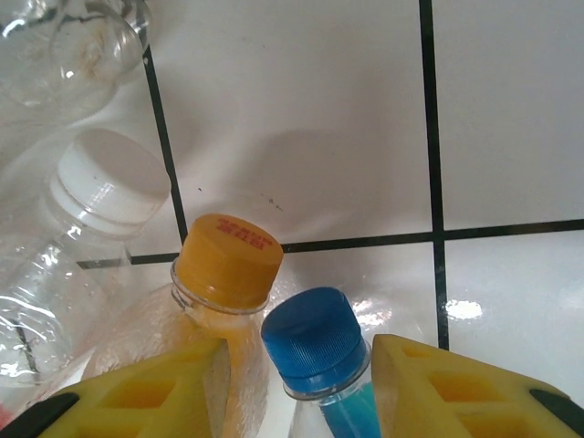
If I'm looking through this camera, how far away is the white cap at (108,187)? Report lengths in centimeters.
The camera is 10.2 cm from the white cap at (108,187).
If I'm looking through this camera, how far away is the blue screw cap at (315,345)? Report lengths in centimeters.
The camera is 10.6 cm from the blue screw cap at (315,345).
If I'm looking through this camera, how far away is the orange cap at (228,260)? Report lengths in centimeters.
The camera is 10.1 cm from the orange cap at (228,260).
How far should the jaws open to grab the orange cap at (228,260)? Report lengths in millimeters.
About 29 mm, judging by the image.
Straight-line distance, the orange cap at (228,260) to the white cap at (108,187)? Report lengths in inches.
1.6 in
